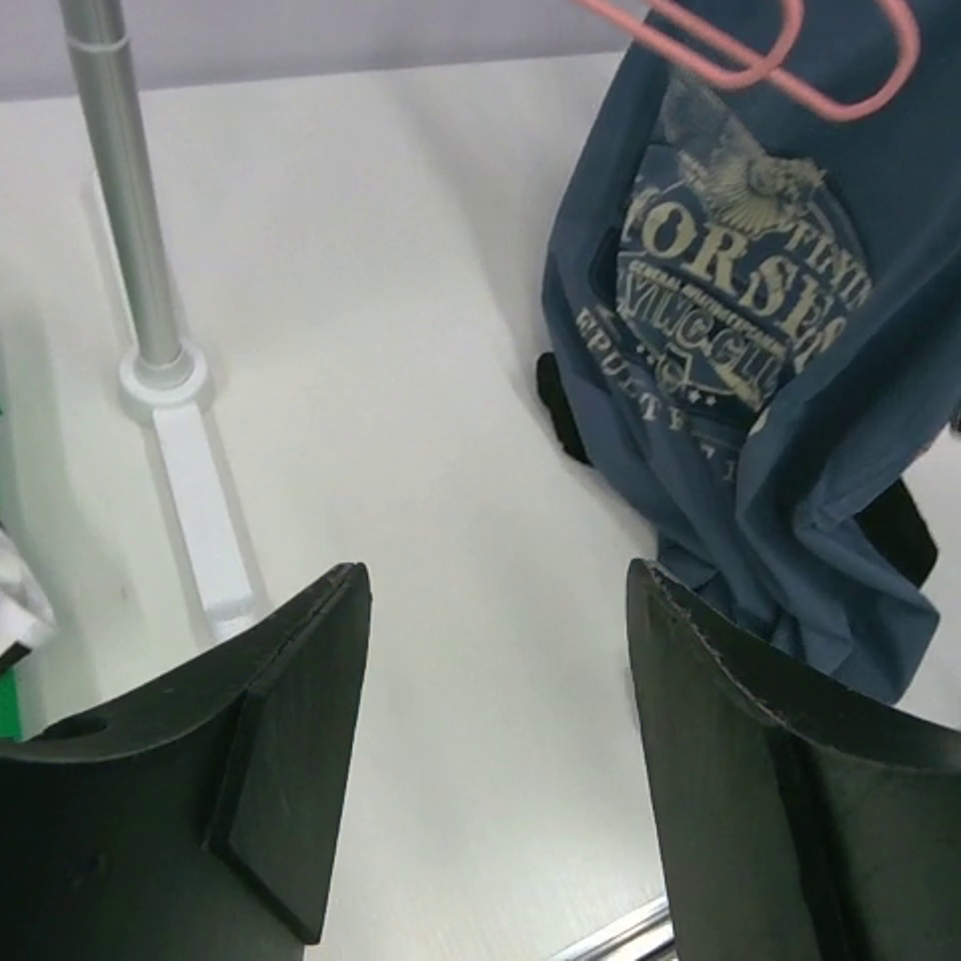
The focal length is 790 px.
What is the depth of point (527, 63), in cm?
77.2
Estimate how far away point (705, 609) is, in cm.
11.7
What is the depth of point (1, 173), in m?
0.576
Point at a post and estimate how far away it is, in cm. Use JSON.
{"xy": [145, 285], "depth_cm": 42.2}
